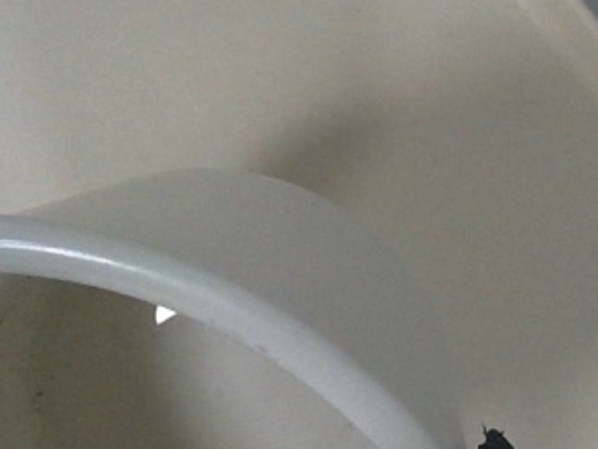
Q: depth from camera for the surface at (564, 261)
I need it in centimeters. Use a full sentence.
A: The estimated depth of the surface at (564, 261) from the camera is 21.1 cm.
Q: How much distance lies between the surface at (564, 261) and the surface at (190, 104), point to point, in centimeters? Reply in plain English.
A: Straight-line distance, the surface at (564, 261) to the surface at (190, 104): 10.5 cm.
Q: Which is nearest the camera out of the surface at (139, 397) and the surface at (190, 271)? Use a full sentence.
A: Depth-wise, of the surface at (139, 397) and the surface at (190, 271), the nearer is the surface at (190, 271).
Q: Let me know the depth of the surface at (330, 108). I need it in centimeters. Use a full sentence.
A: The photo places the surface at (330, 108) at a depth of 20.9 cm.
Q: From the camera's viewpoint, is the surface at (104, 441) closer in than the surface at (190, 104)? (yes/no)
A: Yes
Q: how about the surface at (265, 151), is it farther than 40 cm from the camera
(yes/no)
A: No
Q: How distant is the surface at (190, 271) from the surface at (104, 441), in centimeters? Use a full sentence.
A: The surface at (104, 441) and the surface at (190, 271) are 11.4 cm apart.
